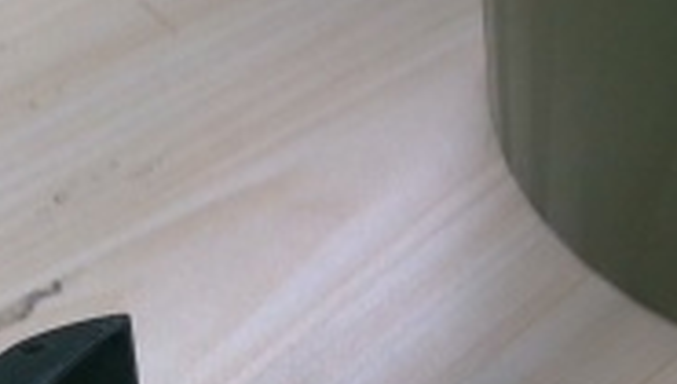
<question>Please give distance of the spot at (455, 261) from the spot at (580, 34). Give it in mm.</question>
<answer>60</answer>
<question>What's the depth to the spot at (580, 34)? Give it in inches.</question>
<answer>5.1</answer>
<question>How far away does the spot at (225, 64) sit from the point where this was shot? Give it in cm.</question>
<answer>22.1</answer>
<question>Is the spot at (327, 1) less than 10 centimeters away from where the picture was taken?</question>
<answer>No.</answer>
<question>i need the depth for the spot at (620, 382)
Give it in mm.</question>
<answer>149</answer>
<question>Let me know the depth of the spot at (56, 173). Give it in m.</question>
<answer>0.201</answer>
